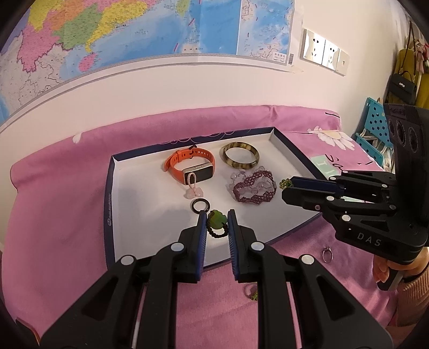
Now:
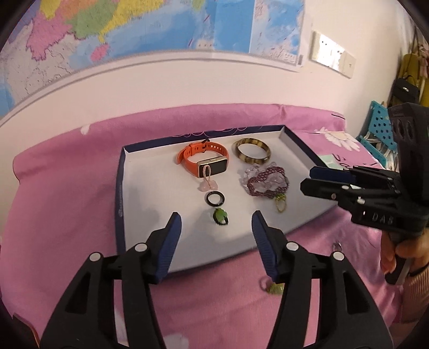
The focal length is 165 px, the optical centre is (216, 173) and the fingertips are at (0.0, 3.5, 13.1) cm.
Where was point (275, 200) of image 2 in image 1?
[262, 206]
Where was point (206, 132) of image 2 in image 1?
[193, 138]
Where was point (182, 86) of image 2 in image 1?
[169, 92]
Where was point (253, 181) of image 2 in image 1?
[239, 187]
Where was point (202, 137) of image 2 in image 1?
[189, 143]
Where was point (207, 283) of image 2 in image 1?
[192, 289]
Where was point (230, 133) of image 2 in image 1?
[217, 138]
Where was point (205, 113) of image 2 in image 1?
[192, 118]
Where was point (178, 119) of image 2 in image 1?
[166, 125]
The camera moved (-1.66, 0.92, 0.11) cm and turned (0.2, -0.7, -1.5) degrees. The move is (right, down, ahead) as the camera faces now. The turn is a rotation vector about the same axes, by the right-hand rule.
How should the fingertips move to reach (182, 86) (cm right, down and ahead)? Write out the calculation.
In image 1: (169, 92)
Lens distortion: too large to triangulate
Depth ≈ 27.3 cm
Right of the camera ≈ -6.1 cm
Down from the camera ≈ -16.1 cm
Offset = (right, down, depth) − fingertips = (-6.1, -16.1, 27.3) − (0.0, 3.5, 13.1) = (-6.1, -19.6, 14.2) cm
Between the fingers? no
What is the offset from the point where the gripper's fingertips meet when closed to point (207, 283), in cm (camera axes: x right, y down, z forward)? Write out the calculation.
In image 1: (192, 289)
Lens distortion: too large to triangulate
Depth ≈ 13.0 cm
Right of the camera ≈ -0.8 cm
Down from the camera ≈ 10.4 cm
Offset = (right, down, depth) − fingertips = (-0.8, 10.4, 13.0) − (0.0, 3.5, 13.1) = (-0.8, 6.9, -0.1) cm
Between the fingers? no
